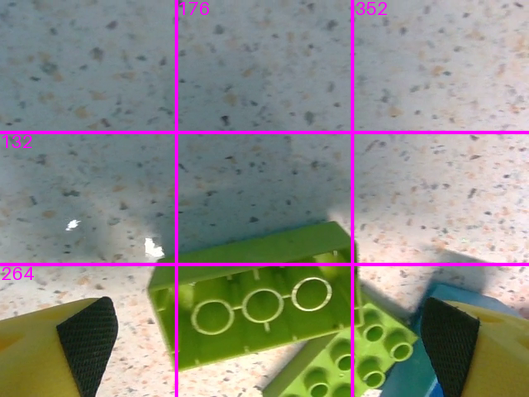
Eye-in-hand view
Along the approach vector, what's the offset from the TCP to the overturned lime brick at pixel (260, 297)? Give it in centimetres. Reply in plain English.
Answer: Still 1.2 cm.
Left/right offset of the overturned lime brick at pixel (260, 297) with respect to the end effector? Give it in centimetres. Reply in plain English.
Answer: For the overturned lime brick at pixel (260, 297): 0.3 cm to the left.
